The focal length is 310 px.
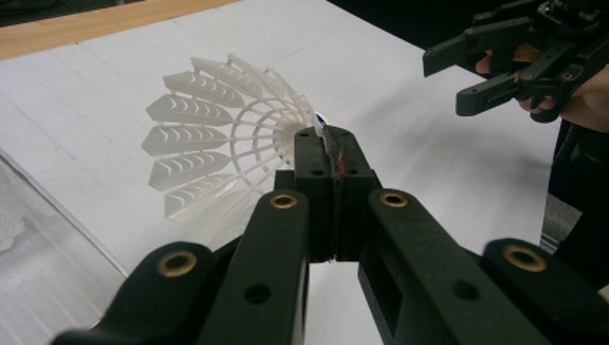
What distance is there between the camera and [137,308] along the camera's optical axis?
5.0 cm

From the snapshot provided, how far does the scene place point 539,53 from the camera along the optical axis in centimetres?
26.0

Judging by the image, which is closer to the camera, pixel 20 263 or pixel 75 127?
pixel 20 263

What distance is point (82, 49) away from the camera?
331 mm

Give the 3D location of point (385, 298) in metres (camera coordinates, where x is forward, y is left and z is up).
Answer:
(0.076, -0.020, -0.031)

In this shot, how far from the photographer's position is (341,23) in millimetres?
513

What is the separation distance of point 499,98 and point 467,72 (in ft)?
0.997

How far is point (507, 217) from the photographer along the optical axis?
296 millimetres

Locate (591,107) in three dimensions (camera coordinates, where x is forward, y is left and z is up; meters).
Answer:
(0.258, -0.240, 0.054)

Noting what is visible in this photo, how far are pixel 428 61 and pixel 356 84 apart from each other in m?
0.143

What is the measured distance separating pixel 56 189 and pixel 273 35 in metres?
0.334

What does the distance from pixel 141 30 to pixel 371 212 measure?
0.415 m

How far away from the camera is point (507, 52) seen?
0.265m

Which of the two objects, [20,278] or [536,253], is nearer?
[536,253]

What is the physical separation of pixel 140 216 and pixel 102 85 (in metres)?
0.163

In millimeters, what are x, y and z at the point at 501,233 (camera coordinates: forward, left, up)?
(281, -181, -56)

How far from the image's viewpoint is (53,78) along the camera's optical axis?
29.4 centimetres

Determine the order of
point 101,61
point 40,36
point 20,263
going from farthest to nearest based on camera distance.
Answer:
point 40,36 > point 101,61 > point 20,263

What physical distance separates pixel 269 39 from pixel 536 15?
306 mm

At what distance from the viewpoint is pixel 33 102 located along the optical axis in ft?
0.881

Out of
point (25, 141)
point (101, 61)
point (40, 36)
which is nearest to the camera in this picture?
point (25, 141)

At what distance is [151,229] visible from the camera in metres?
0.215

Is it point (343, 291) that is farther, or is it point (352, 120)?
point (352, 120)
